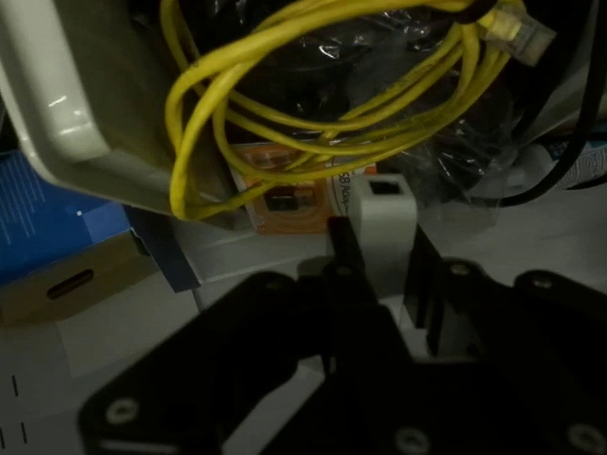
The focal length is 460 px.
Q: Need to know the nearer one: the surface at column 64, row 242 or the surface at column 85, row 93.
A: the surface at column 85, row 93
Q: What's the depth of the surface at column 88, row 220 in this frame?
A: 29.1 cm
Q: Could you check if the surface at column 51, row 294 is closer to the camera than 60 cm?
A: yes
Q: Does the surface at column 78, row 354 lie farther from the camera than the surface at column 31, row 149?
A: yes
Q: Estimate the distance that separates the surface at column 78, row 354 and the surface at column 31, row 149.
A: 29.5 cm
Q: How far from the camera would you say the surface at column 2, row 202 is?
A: 29.4 cm
